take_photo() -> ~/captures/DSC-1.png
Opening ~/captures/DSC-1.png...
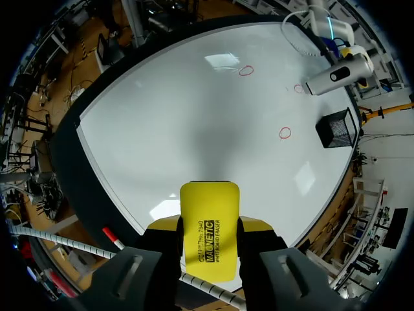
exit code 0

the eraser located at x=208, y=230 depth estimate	9.3 centimeters
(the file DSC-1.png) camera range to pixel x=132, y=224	21.2 centimeters
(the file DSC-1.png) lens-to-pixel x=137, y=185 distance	21.6 centimeters
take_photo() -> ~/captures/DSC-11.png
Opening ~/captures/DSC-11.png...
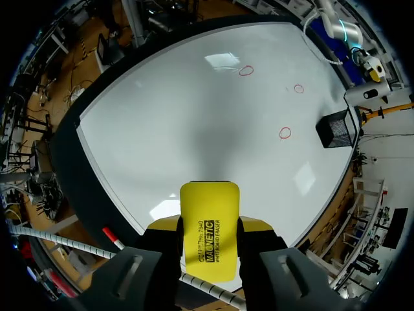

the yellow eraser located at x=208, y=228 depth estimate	9.0 centimeters
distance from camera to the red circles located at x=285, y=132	25.6 centimeters
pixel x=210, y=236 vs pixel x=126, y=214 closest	pixel x=210, y=236
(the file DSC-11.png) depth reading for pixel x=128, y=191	21.3 centimeters
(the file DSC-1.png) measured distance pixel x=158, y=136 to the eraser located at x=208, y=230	18.2 centimeters
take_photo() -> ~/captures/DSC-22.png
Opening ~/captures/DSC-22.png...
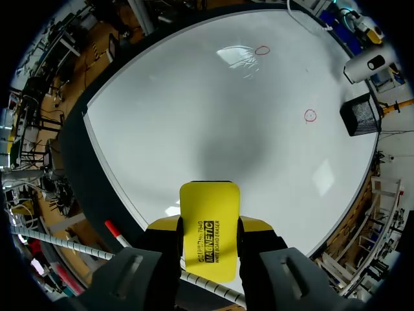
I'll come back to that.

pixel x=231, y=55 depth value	19.6 centimeters
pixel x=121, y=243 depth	18.8 centimeters
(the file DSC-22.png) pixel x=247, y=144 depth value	19.5 centimeters
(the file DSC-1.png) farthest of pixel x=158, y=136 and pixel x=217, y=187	pixel x=158, y=136
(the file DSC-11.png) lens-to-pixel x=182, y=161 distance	22.8 centimeters
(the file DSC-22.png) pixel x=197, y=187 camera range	9.9 centimeters
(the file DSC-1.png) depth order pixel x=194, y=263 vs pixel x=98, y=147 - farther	pixel x=98, y=147
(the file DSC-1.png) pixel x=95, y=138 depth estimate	20.3 centimeters
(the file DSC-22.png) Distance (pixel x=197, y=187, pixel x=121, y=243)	24.2 centimeters
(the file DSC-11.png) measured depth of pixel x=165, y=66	22.4 centimeters
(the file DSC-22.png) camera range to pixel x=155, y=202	19.4 centimeters
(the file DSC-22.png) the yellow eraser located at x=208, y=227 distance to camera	9.4 centimeters
